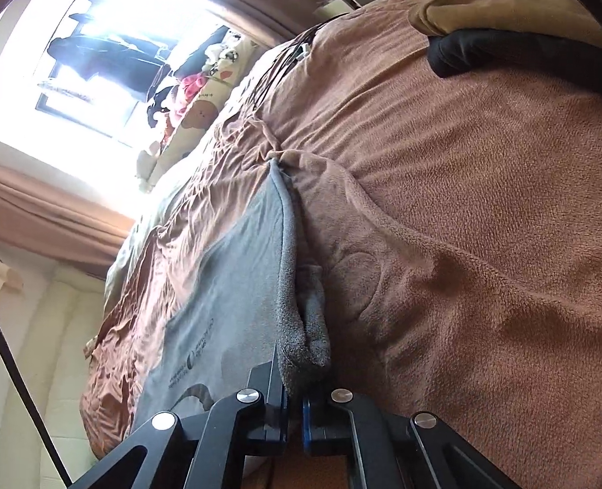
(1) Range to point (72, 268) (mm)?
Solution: Maybe 1518 millimeters.
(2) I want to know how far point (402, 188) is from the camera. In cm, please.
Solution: I'd say 20.8 centimeters.
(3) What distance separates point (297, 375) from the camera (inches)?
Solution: 3.5 inches, roughly.
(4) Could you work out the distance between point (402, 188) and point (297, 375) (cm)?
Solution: About 16.9 centimeters apart.
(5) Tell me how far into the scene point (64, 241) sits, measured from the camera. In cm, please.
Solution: Maybe 139.5 centimeters.
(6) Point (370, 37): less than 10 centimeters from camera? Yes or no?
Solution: No.
